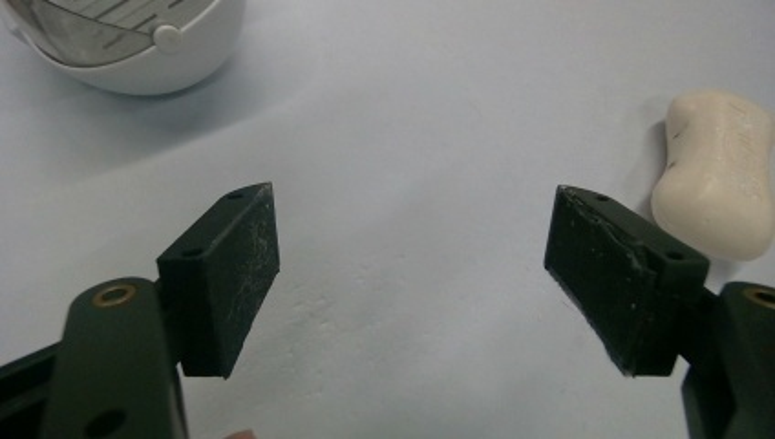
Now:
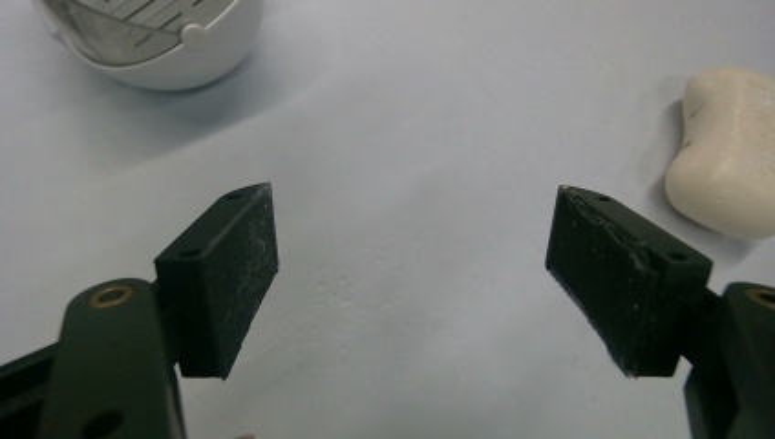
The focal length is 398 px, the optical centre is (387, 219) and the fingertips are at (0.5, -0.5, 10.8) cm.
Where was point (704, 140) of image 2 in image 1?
[689, 161]
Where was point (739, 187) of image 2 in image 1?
[724, 208]
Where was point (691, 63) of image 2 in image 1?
[674, 84]
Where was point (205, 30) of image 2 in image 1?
[180, 32]
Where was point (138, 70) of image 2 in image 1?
[105, 72]
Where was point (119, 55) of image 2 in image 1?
[86, 56]
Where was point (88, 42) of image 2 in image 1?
[51, 41]
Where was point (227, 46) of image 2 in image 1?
[204, 51]
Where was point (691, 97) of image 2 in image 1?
[674, 119]
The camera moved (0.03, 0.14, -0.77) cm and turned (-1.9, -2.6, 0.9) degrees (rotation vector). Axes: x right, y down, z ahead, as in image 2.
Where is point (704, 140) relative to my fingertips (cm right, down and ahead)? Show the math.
Same point in image 1: (689, 161)
Lens distortion: small
With the camera's turn undone = (689, 161) rotated by (1.9, 2.6, -0.9) degrees = (719, 140)
Parallax in x = 719 - 704 = 15 px
Pixels from centre = 719 - 387 = 332 px
Depth = (focal length · move right - pixels from centre · move ahead) / parallax = (398 · 0.03 - 332 · (-0.77)) / 15 = (11.94 - (-255.64)) / 15 = 267.58 / 15 = 17.8 cm
Right of the camera = (x - centre x) · depth / focal length = (704 - 387) · 17.8 / 398 = 14.2 cm
Down from the camera = (y - centre y) · depth / focal length = (140 - 219) · 17.8 / 398 = -3.5 cm
From the fingertips = (right, down, depth) - fingertips = (14.2, -3.5, 17.8) - (0.5, -0.5, 10.8) = (13.7, -3.0, 7.0) cm
Between the fingers? no
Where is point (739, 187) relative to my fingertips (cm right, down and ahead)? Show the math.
Same point in image 1: (724, 208)
Lens distortion: small
With the camera's turn undone = (724, 208) rotated by (1.9, 2.6, -0.9) degrees = (757, 188)
Parallax in x = 757 - 739 = 18 px
Pixels from centre = 757 - 387 = 370 px
Depth = (focal length · move right - pixels from centre · move ahead) / parallax = (398 · 0.03 - 370 · (-0.77)) / 18 = (11.94 - (-284.9)) / 18 = 296.84 / 18 = 16.5 cm
Right of the camera = (x - centre x) · depth / focal length = (739 - 387) · 16.5 / 398 = 14.6 cm
Down from the camera = (y - centre y) · depth / focal length = (187 - 219) · 16.5 / 398 = -1.3 cm
From the fingertips = (right, down, depth) - fingertips = (14.6, -1.3, 16.5) - (0.5, -0.5, 10.8) = (14.1, -0.8, 5.7) cm
Between the fingers? no
